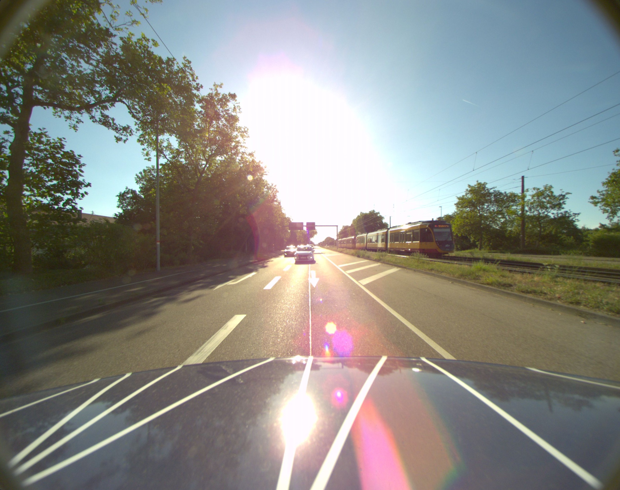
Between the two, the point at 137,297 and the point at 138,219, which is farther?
the point at 138,219

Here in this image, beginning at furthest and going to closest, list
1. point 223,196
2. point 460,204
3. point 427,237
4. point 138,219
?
point 460,204 > point 138,219 > point 223,196 > point 427,237

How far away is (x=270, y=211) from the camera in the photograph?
33.1 metres

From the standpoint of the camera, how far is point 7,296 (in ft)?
21.1

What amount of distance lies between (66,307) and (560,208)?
45070 millimetres

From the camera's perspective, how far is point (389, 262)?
1578 centimetres

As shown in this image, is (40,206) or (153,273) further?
(153,273)

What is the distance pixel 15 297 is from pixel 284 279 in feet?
28.4

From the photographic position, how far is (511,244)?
127ft

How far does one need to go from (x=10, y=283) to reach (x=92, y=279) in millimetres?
2062

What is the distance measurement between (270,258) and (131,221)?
2433 cm

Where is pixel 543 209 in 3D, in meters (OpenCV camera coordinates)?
(30.06, -4.89, 28.22)

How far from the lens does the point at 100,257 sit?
10105mm

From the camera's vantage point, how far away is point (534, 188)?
2868 cm

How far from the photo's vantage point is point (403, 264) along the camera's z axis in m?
13.6

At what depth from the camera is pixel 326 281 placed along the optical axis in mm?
9823

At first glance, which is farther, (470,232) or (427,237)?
(470,232)

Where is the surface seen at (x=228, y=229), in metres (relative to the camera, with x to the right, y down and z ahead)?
(-10.79, -2.39, 28.38)

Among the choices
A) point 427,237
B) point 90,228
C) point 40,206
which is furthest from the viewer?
point 427,237

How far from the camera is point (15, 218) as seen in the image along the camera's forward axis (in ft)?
23.8

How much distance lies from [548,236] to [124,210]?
72.4 m

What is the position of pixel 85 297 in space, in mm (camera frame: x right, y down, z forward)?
(-7099, 1578, 6850)

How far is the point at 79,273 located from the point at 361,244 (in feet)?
149
